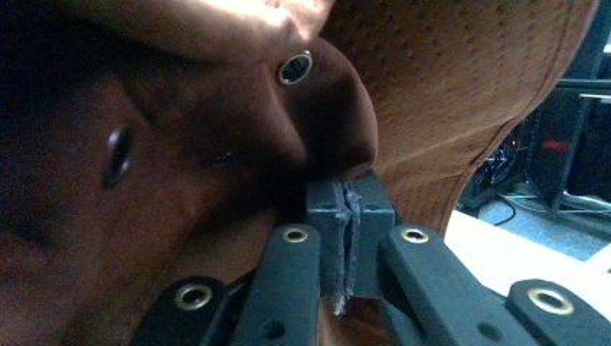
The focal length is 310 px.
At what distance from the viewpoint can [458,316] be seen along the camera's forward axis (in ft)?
0.17

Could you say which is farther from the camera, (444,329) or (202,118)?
(202,118)

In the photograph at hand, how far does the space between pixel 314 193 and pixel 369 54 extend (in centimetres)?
4.9

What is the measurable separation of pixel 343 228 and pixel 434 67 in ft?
0.20

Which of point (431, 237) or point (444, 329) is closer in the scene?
point (444, 329)

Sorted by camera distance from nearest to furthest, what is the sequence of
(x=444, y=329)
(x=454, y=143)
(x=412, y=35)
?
(x=444, y=329)
(x=412, y=35)
(x=454, y=143)

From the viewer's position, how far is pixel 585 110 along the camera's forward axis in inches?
52.46

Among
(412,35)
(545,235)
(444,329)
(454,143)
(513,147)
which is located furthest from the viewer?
(513,147)

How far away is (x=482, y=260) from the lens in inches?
18.84

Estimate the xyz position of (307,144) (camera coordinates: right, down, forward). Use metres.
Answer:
(0.001, -0.008, 0.096)

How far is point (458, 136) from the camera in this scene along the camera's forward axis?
0.13m

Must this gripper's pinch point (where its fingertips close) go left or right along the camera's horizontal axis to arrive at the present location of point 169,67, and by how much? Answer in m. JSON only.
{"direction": "left", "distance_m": 0.036}

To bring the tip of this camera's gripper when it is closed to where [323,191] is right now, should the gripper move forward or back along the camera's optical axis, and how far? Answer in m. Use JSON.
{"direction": "back", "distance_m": 0.020}

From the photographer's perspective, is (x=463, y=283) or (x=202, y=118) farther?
(x=202, y=118)

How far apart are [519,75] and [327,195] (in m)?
0.08

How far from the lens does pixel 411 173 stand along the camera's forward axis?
157 mm

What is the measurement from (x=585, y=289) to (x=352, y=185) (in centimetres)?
49.9

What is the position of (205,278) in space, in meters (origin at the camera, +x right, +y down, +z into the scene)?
(-0.020, 0.021, 0.062)

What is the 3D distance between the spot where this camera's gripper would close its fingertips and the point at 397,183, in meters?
0.06

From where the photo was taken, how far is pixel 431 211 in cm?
17.0

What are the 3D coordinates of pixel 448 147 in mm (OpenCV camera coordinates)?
(65, -11, 142)

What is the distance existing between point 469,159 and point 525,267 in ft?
1.37

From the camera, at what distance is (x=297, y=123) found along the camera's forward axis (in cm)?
9.0

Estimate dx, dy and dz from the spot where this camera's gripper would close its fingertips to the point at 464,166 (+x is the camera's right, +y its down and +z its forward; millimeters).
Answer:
(71, -10, 43)

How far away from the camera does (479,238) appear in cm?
53.1

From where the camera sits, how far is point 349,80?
0.09m
